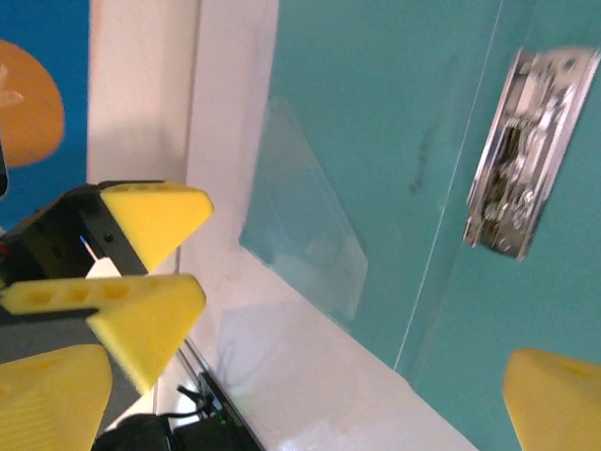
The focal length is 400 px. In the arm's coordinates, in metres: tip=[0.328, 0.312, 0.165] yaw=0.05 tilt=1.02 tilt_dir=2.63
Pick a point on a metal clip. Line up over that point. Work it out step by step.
Metal clip: at (547, 85)
Spot straight below the gripper: (571, 297)
Gap right in the picture ≈ -0.009 m
Gap up in the picture ≈ 0.100 m
Picture right, in the arm's axes = (cos(yaw), sin(yaw)) = (cos(0.05), sin(0.05)) = (0.999, 0.050)
Picture up, in the arm's axes = (-sin(yaw), cos(yaw)) = (-0.050, 0.999)
Move = gap right × picture right + gap up × picture up = -0.009 × (0.999, 0.050) + 0.100 × (-0.050, 0.999) = (-0.014, 0.099) m
Target = tip + move = (0.328, 0.312) + (-0.014, 0.099) = (0.314, 0.411) m
Distance to move = √((-0.014)² + 0.099²) = 0.100 m
Lined up already (within 0.02 m)? 0.100 ≥ 0.02, so no
